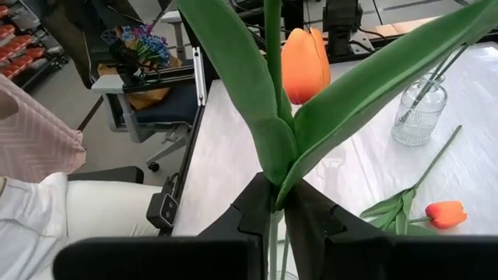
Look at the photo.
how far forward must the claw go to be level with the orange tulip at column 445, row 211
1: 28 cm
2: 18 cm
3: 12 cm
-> 2
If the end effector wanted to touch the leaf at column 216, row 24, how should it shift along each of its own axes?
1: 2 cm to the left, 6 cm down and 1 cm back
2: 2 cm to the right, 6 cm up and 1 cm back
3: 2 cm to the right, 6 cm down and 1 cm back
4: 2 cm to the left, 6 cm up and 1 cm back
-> 4
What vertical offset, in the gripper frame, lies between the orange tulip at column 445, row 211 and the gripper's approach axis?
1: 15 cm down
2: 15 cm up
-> 1
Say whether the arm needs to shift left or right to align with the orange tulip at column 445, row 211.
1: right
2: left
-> 1
